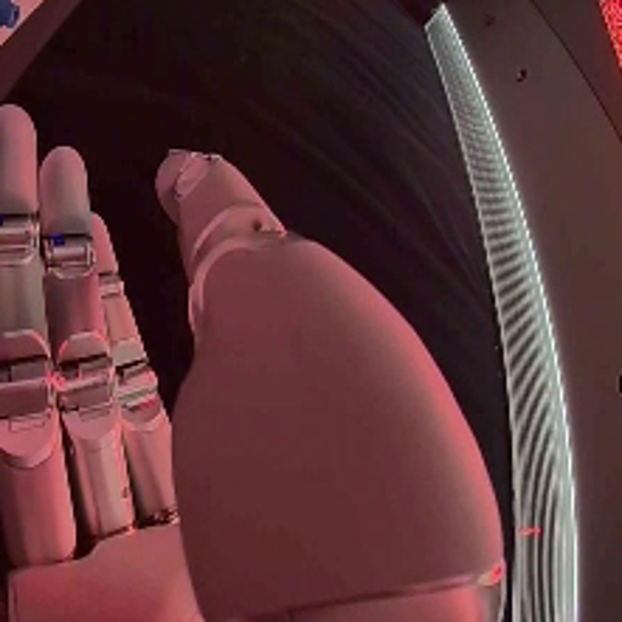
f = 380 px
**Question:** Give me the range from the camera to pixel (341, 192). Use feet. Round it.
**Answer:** 4

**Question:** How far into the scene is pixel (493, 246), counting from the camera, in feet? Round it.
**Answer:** 6

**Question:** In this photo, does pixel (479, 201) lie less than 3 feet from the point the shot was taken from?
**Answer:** no

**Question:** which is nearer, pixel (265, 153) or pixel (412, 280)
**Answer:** pixel (265, 153)

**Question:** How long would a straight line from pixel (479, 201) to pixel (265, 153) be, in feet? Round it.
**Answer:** 4

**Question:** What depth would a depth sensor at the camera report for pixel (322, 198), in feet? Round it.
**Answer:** 4

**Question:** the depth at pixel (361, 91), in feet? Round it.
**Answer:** 5

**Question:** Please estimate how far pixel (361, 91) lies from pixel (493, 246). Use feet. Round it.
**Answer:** 3

